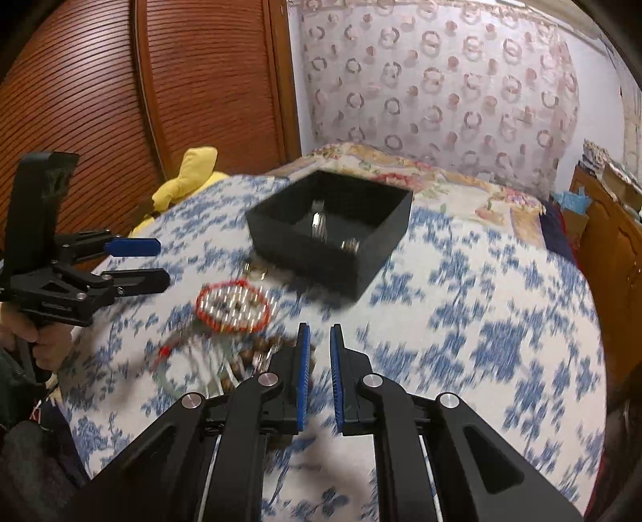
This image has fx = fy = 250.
depth reading for pixel 498,271	223 mm
camera-to-pixel 344,100 distance	1750 mm
distance from pixel 498,271 to pixel 192,134	1050 mm
